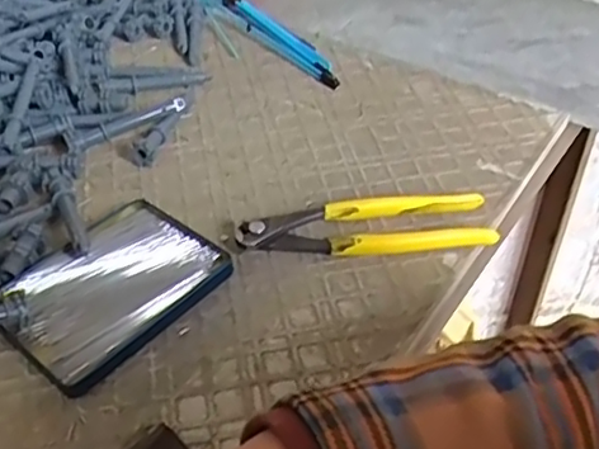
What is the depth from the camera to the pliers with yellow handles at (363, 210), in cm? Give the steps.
Opposite edges: (238, 246), (489, 228)
Actual span across the line of sight ≈ 16.6 cm
Span in pixels = sqrt((489 - 238)^2 + (246 - 228)^2) = 252 px
Focal length ≈ 720 px
Depth = focal length * actual span / span in pixels = 720 * 16.6 / 252 = 47.4 cm
